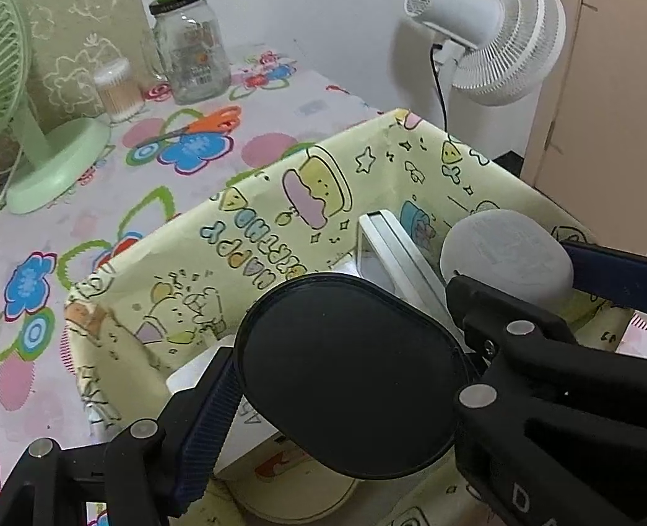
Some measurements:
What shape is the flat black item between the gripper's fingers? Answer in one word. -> Oval
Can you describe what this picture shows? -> A black gripper is over an open yellow bin with cartoon prints that holds several items, on a table with a flowery cover, with fans and a glass jar nearby.
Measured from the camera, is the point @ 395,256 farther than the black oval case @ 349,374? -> Yes
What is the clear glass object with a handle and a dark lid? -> A mason jar mug
